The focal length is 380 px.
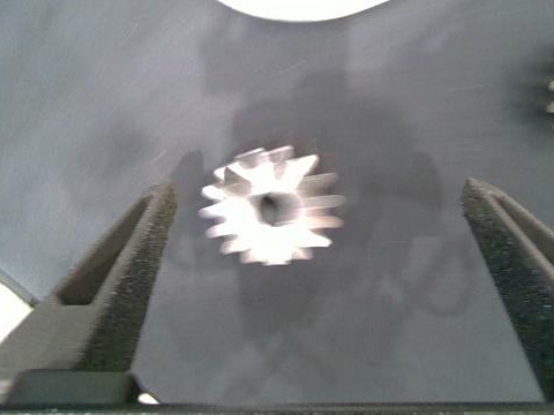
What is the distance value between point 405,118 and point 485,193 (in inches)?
2.30

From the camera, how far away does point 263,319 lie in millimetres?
203

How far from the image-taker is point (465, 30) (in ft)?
0.469

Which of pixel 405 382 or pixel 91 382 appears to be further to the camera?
pixel 405 382

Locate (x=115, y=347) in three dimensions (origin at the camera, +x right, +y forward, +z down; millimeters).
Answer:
(-35, 81, 30)

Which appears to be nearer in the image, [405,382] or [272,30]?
[272,30]

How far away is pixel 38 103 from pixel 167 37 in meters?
0.065

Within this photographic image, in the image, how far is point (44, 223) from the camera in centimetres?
18.7

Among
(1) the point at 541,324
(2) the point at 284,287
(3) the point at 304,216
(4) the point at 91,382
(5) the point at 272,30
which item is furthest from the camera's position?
(2) the point at 284,287

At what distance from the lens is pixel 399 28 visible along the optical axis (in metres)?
0.144

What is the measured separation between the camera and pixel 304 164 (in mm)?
160

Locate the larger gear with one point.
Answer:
[270,206]

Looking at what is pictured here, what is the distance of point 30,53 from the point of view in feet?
0.512

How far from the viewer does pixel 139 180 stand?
17.5 centimetres

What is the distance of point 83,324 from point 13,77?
0.139 meters

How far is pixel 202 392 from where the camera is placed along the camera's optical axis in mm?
227

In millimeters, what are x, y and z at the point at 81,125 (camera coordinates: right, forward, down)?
(-86, 166, -36)

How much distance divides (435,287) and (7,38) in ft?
0.732
